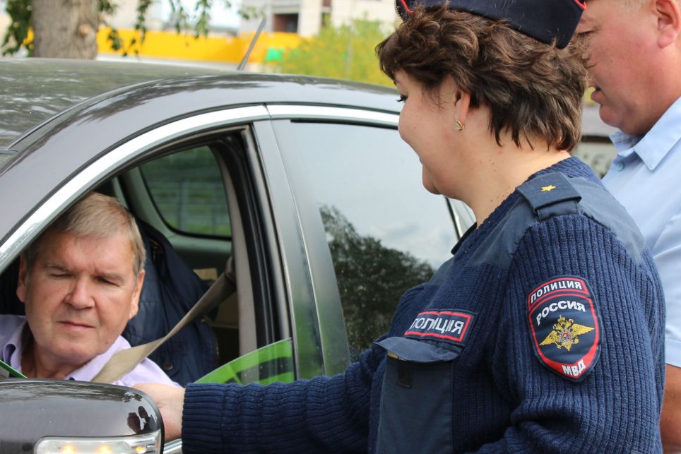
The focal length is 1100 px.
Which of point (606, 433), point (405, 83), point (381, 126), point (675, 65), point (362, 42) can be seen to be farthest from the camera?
point (362, 42)

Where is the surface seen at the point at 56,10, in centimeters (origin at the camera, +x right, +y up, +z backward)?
(-224, 171, -855)

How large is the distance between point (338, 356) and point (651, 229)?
651 mm

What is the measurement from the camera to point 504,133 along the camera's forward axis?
1495 millimetres

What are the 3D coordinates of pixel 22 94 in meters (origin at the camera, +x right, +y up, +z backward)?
(-0.55, 0.23, -1.89)

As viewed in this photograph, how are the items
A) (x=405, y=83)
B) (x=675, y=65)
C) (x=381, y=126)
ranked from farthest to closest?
(x=381, y=126) → (x=675, y=65) → (x=405, y=83)

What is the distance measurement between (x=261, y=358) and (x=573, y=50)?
33.7 inches

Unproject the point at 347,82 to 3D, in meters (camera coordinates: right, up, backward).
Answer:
(0.02, 0.34, -2.63)

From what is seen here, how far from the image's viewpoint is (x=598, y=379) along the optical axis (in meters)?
1.32

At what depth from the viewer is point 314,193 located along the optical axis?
2267 mm

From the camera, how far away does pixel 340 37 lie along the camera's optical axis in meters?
33.6

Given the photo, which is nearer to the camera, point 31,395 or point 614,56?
point 31,395

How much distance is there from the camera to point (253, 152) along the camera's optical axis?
2144 mm

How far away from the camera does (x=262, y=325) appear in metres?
2.17

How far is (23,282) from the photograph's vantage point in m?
2.29

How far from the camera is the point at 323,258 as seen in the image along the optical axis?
2234 millimetres

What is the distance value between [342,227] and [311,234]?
14 centimetres

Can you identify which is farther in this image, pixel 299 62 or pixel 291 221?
pixel 299 62

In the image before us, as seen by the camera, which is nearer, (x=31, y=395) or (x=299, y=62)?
(x=31, y=395)

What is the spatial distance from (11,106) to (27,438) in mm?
699

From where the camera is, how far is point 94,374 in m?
2.23

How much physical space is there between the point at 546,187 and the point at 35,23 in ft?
25.6

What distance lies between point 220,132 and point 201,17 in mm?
8651
